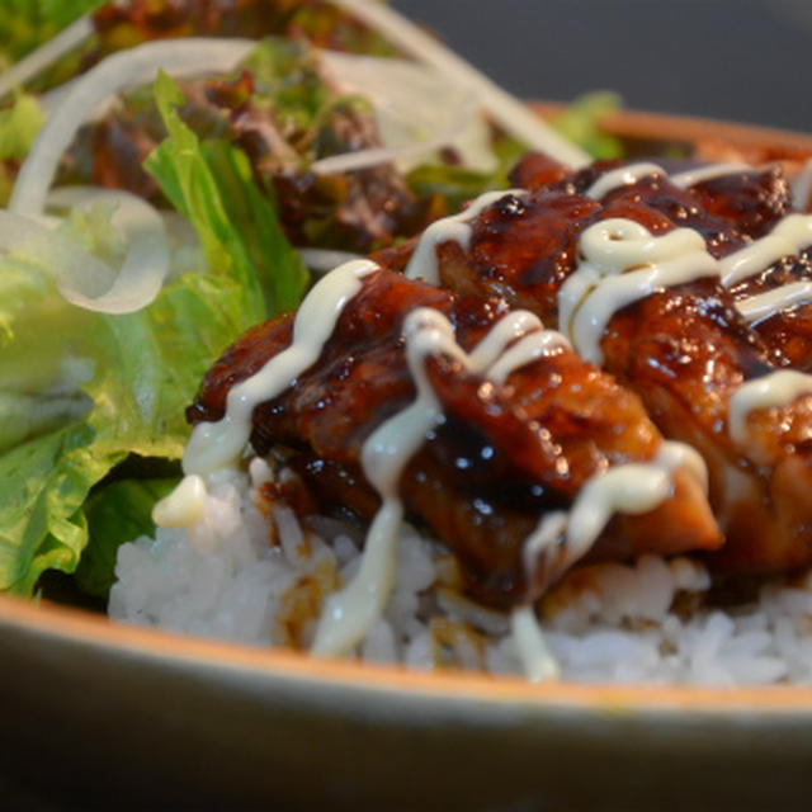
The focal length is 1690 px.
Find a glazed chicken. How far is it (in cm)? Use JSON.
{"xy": [473, 437], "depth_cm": 18.0}
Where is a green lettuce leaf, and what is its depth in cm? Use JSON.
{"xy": [226, 209], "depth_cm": 26.4}
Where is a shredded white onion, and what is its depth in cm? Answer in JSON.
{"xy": [105, 88], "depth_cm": 27.4}
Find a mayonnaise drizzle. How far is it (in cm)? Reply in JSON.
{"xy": [401, 449], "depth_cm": 18.3}
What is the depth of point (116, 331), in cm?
24.2
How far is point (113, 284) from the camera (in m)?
0.247
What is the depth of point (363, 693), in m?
0.153
